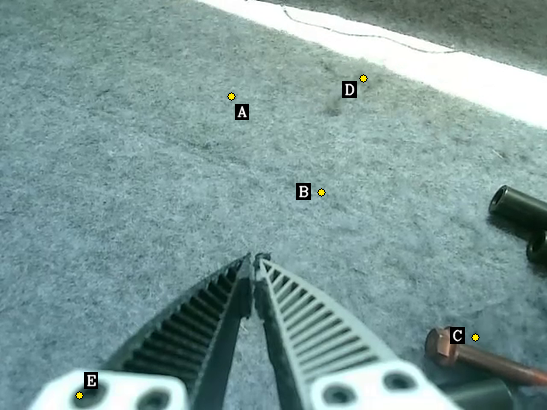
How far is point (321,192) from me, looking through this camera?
About 241 mm
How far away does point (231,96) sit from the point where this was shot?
About 280 mm
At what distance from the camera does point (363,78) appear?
About 296 mm
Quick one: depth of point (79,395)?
About 70 mm
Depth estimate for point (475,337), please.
About 199 mm
